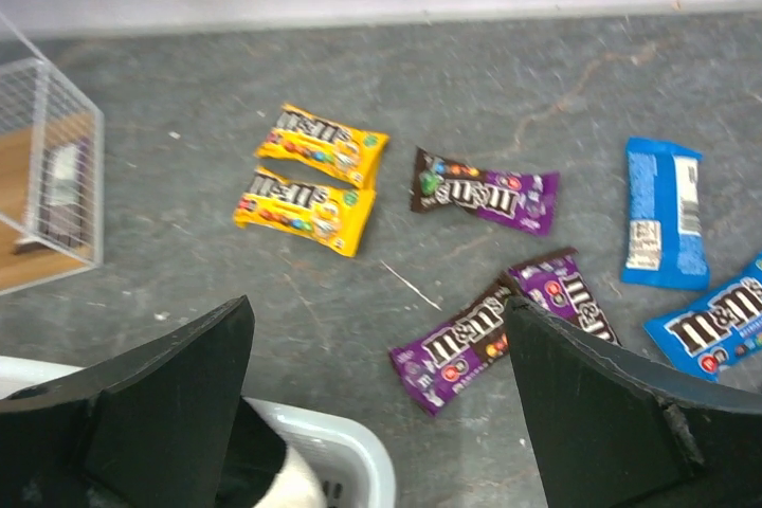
Horizontally in the photo, is the path from the blue packet at (666, 264) to the purple packet at (510, 198) to the right or to the left?
left

Does forward motion of 0.062 meters put the gripper's fingertips on the near side of the point level with the blue packet at (666, 264)?
Yes

In the direction the gripper is pointing, would moving 0.091 meters leave the fingertips short of the purple packet at (510, 198)?
Yes

